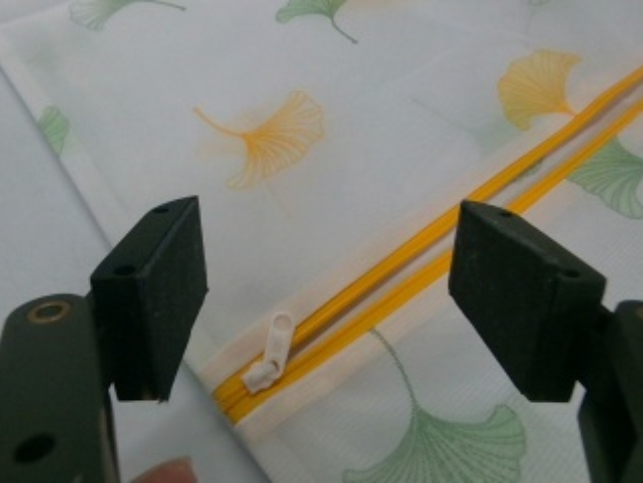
1. What's the camera's distance to the point at (396, 85)? (in millimeters) Tell me briefly.
Approximately 211 millimeters.
2. What's the 3D distance the point at (378, 254) to the point at (31, 357)? (in millimeters) Tell me briefly.
Roughly 122 millimeters in a straight line.
3. i need the depth for the point at (515, 397)
(in millimeters) Tell me briefly.
Depth: 139 millimeters.
4. Can you tell me whether the point at (17, 312) or the point at (378, 254) is closer to the camera? Tell me briefly.
The point at (17, 312), it seems.
